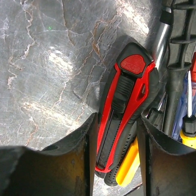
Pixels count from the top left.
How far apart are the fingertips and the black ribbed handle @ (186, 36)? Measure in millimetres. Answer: The black ribbed handle @ (186, 36) is 87 millimetres away.
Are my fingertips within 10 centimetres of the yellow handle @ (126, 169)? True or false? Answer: true
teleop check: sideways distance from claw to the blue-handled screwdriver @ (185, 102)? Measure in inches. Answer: That's 2.3 inches to the right.
